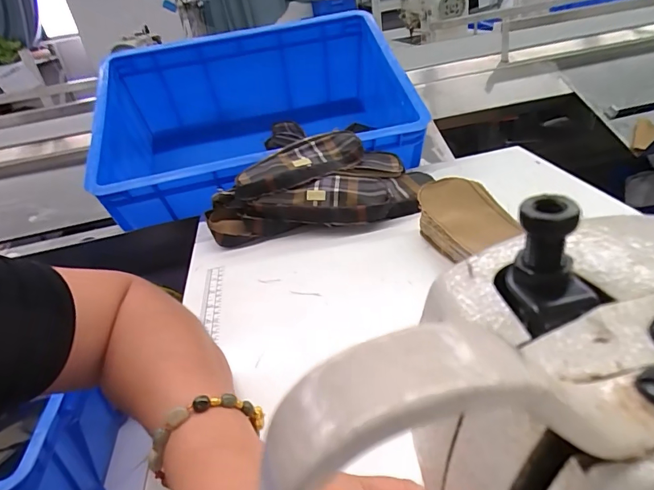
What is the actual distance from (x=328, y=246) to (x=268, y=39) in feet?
1.612

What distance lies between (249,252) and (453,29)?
118.4 cm

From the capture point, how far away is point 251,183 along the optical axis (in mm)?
548

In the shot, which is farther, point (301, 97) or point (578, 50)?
point (578, 50)

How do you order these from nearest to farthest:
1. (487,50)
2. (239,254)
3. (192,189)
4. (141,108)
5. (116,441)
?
(239,254) → (192,189) → (116,441) → (141,108) → (487,50)

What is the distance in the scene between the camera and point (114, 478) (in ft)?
2.321

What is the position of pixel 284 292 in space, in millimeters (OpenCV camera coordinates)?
(-47, 53, 469)

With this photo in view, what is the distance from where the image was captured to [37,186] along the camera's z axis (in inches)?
33.46

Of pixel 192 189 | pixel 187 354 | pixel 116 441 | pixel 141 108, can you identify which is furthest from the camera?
pixel 141 108

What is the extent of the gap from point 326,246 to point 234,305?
13.3 centimetres

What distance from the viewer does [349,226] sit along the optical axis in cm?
53.3

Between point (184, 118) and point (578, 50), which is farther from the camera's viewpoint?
point (578, 50)

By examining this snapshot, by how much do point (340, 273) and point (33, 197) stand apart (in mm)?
719

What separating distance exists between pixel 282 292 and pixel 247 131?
540mm

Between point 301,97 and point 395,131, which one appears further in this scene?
point 301,97

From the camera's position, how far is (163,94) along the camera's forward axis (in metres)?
0.845

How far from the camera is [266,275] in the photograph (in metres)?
0.484

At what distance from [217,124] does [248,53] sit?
0.539 feet

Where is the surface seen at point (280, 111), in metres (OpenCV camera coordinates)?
(-0.106, -0.306, 0.953)

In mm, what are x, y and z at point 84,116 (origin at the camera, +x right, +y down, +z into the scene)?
(-522, -277, 898)

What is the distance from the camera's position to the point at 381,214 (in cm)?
53.2

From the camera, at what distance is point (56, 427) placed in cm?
58.0

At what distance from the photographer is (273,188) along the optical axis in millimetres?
544
